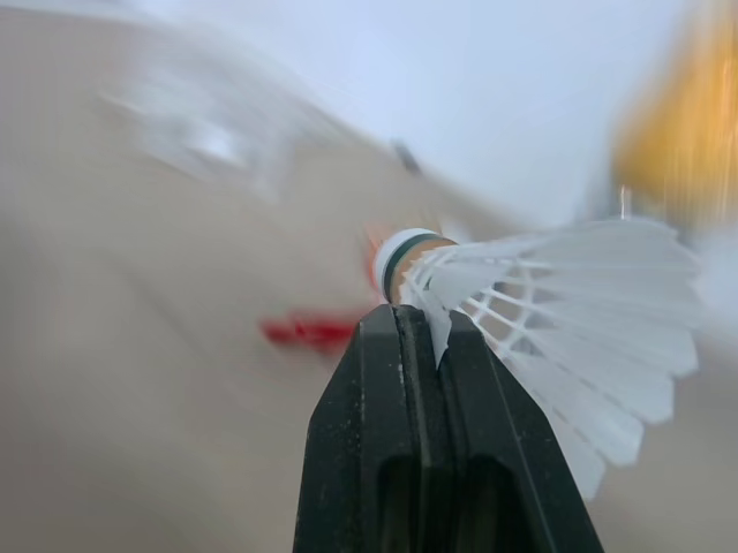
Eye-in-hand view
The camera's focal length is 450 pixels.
Determine the distance from pixel (163,156) to pixel (676,187). In centimetres, please. -> Looks like 37.9 centimeters.
What distance is pixel (256,191) from the camera at (centimetres)? -> 40.4 centimeters.
What's the camera's distance to pixel (437,183) (centimetres)? -> Around 55.0 centimeters.
Camera distance of pixel (250,203) (centimetres)? -> About 38.6 centimeters.
Which has more distance from the camera: pixel (209,149) or pixel (419,415)? -> The more distant is pixel (209,149).
Find the distance between pixel (437,183) and pixel (256,191). In centimetres, please. -> It's about 23.7 centimeters.
